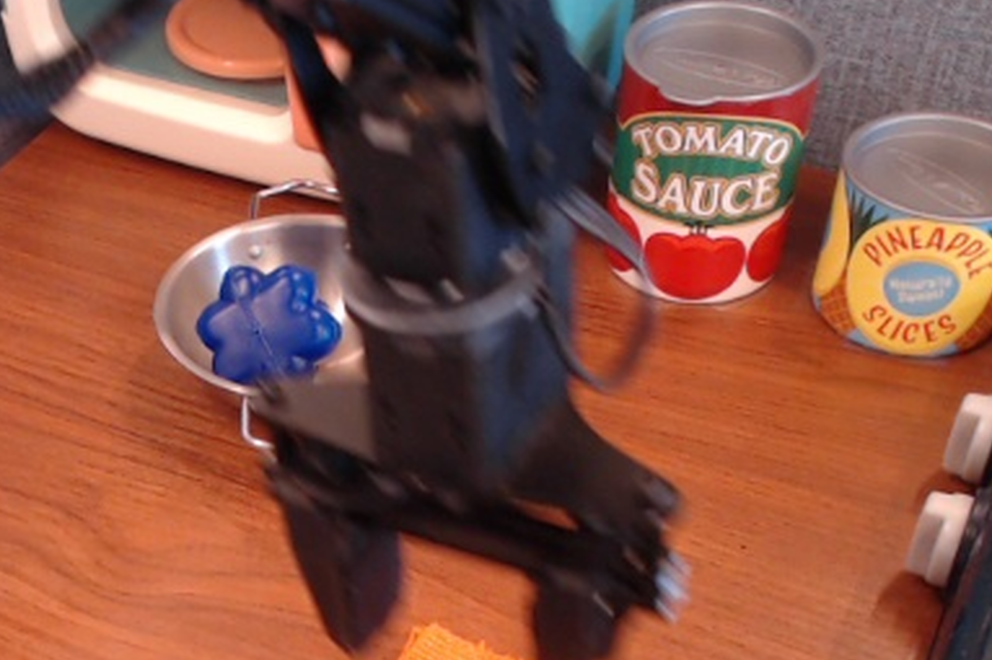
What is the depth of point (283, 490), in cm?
35.5
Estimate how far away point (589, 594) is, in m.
0.323
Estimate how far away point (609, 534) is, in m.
0.326
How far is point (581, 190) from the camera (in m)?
0.297
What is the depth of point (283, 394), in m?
0.355
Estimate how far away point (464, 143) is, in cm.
27.0
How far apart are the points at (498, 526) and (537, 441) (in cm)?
2.1
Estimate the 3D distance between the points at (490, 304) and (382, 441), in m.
0.047
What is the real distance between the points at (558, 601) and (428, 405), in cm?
5.0
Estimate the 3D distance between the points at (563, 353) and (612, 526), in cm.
3.9
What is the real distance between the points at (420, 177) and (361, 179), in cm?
1.3
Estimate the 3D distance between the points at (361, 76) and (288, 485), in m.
0.096
